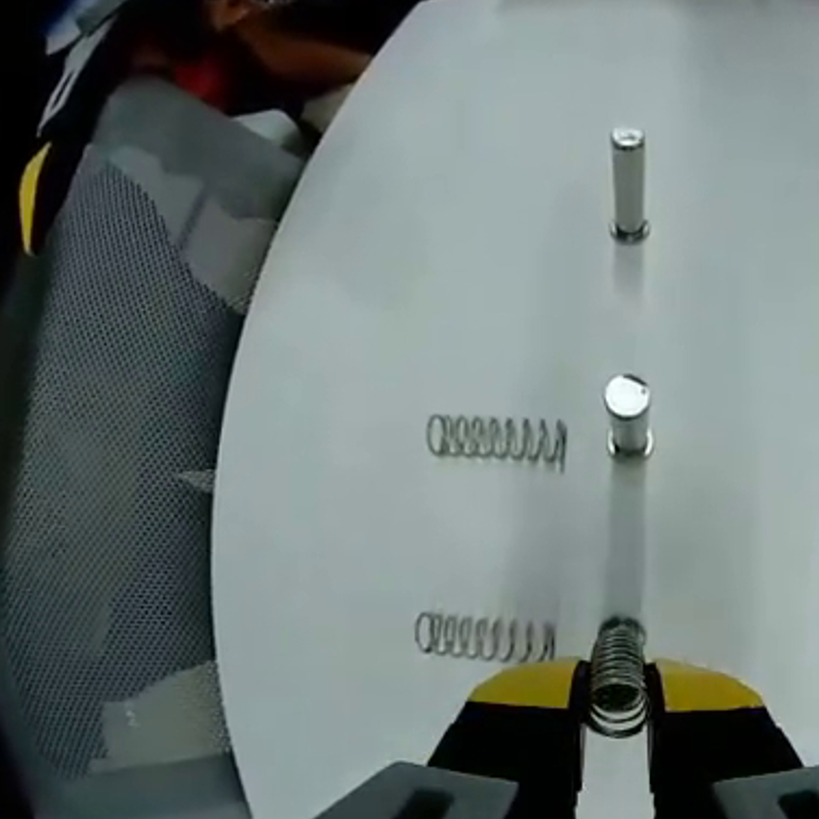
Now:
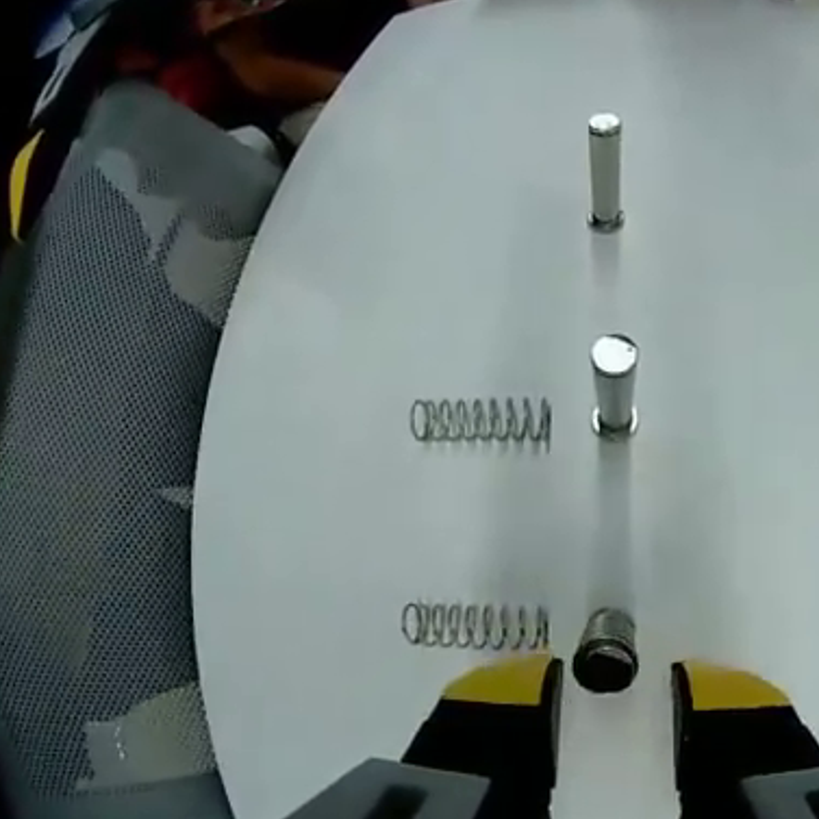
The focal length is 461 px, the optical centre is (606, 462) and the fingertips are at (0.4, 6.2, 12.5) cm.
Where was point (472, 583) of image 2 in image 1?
[485, 594]
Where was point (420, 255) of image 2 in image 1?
[440, 260]
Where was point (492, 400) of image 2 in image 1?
[507, 420]
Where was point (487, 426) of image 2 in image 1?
[503, 445]
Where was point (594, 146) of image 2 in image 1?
[617, 158]
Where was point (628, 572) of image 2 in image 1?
[641, 588]
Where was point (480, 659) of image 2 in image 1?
[490, 668]
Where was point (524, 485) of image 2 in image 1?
[538, 501]
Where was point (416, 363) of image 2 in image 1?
[433, 373]
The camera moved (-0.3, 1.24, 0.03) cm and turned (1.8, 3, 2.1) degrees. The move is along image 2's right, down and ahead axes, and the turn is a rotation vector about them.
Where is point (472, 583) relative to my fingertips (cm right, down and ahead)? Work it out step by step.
In image 1: (485, 594)
Lens distortion: small
Corrected for the turn = (485, 594) rotated by (-1.8, -3, -2.1) degrees = (463, 617)
Disparity in y = 617 - 583 = 34 px
Pixels from centre = 617 - 462 = 155 px
Depth = (focal length · move down - pixels from centre · move ahead) / disparity = (461 · 1.24 - 155 · 0.03) / 34 = (571.64 - 4.65) / 34 = 566.99 / 34 = 16.7 cm
Right of the camera ≈ -5.1 cm
Down from the camera ≈ 4.6 cm
From the fingertips = (right, down, depth) - fingertips = (-5.1, 4.6, 16.7) - (0.4, 6.2, 12.5) = (-5.5, -1.6, 4.2) cm
Between the fingers? no
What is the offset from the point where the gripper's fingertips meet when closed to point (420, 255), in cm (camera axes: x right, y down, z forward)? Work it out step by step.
In image 1: (440, 260)
Lens distortion: too large to triangulate
Depth by eye ≈ 18.7 cm
Right of the camera ≈ -8.7 cm
Down from the camera ≈ -9.7 cm
From the fingertips = (right, down, depth) - fingertips = (-8.7, -9.7, 18.7) - (0.4, 6.2, 12.5) = (-9.1, -15.9, 6.2) cm
Between the fingers? no
